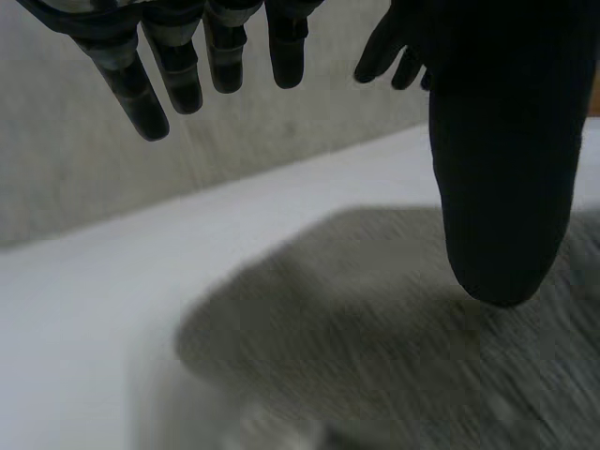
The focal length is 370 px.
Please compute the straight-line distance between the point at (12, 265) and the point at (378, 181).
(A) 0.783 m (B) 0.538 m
B
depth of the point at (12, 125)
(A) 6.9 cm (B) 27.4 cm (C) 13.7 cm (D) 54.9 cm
D
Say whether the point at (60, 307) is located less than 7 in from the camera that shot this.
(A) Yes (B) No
B
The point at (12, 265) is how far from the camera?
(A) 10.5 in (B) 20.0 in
B
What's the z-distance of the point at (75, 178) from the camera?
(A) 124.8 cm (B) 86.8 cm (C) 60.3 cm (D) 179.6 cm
C
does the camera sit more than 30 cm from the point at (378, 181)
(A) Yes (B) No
A
